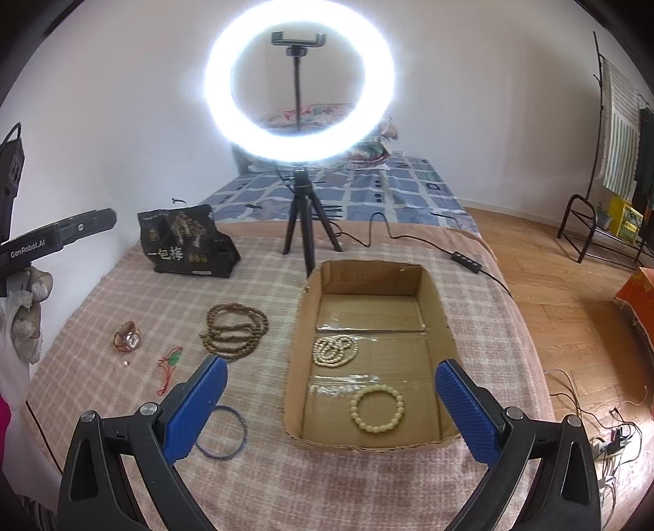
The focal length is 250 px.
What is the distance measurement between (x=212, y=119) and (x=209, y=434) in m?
1.168

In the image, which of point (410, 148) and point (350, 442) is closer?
point (350, 442)

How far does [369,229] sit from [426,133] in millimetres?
1229

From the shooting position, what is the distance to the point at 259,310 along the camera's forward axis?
0.388 metres

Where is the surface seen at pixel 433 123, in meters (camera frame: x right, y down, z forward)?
(0.669, -1.025, 1.261)

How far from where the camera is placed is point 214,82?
24.0 cm

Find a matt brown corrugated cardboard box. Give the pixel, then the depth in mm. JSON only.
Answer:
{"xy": [370, 286], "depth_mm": 399}

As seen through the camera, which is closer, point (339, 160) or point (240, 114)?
point (240, 114)

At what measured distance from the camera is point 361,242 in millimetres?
539

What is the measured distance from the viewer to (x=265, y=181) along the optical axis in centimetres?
102.1

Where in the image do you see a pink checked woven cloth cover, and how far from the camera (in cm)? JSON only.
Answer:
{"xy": [164, 298], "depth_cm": 42.8}

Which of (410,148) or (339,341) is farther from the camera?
(410,148)

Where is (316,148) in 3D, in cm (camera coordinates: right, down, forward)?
(-1.9, -20.0, 33.2)

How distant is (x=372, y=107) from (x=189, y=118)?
2.823ft

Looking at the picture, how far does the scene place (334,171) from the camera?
1090 millimetres

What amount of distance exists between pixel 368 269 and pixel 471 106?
1566 mm

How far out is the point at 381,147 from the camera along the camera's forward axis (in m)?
1.023

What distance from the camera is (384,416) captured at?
24.9 centimetres

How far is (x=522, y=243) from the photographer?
117.5 cm
